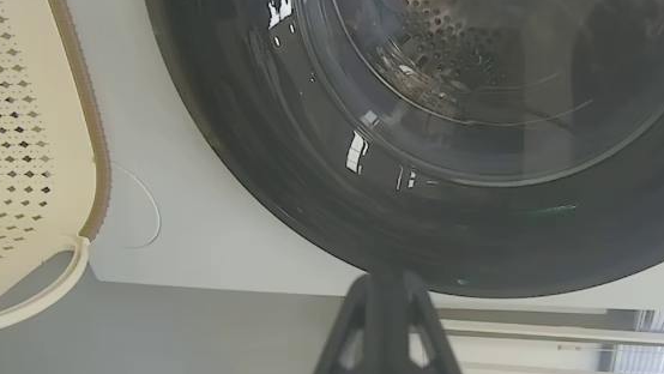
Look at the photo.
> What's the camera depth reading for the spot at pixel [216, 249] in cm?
58.0
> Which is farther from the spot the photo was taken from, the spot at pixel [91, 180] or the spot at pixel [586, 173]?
spot at pixel [91, 180]
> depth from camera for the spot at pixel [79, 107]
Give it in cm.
47.4
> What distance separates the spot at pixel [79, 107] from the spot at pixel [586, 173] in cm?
38.9
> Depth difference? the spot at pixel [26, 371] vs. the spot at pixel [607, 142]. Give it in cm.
18.1
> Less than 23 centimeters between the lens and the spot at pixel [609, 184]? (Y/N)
N
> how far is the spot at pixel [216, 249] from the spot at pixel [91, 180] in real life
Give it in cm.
14.0
